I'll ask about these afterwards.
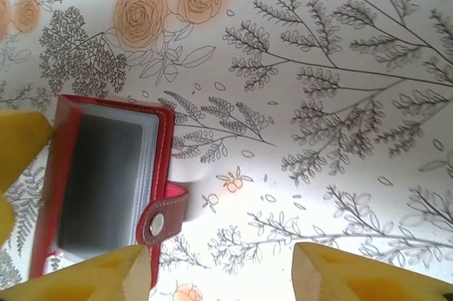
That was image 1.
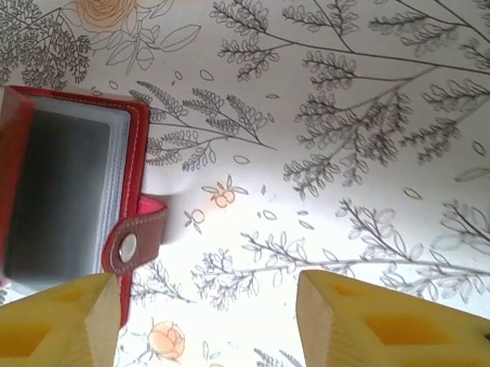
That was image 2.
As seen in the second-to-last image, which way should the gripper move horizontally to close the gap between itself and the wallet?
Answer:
Left
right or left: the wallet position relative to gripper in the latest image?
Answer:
Left
